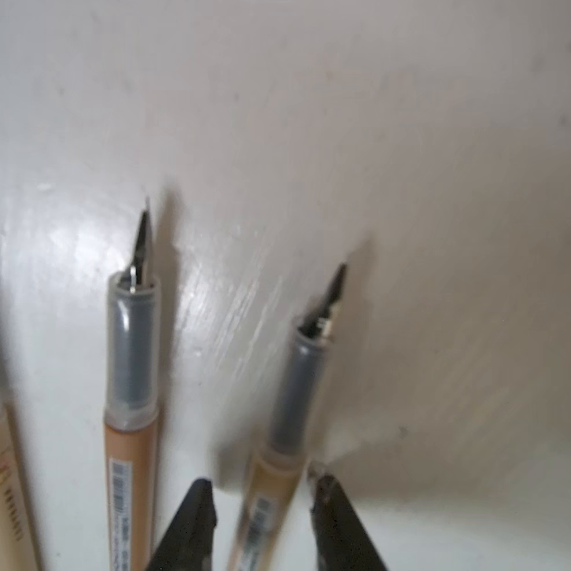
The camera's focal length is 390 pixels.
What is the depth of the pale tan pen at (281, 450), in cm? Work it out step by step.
True size ≈ 1.1 cm
Edges: (260, 444), (305, 458)
Size in pixels = sqrt((305 - 260)^2 + (458 - 444)^2) = 47 px
Depth = focal length * true size / size in pixels = 390 * 1.1 / 47 = 9.1 cm
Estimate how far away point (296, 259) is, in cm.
7.6
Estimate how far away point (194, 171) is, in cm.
7.1
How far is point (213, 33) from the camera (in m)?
0.062
